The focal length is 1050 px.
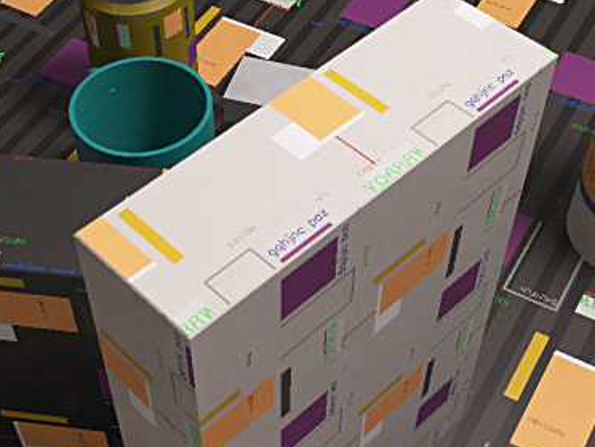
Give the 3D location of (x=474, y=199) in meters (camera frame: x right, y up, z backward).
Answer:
(0.072, 0.010, -0.436)

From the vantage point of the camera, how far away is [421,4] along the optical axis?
0.432 m

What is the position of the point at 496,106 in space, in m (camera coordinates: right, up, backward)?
(0.074, 0.043, -0.398)

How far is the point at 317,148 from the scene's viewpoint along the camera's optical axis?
379mm

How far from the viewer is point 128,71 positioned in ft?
2.181

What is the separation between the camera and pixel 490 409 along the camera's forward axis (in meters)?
0.631

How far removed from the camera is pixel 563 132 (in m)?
0.783

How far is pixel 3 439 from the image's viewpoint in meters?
0.529

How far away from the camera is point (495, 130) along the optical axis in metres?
0.410

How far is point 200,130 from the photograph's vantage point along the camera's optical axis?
621 millimetres

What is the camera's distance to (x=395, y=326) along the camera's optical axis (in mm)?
453

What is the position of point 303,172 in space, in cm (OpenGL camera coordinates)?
(0.2, 1.8, -37.1)
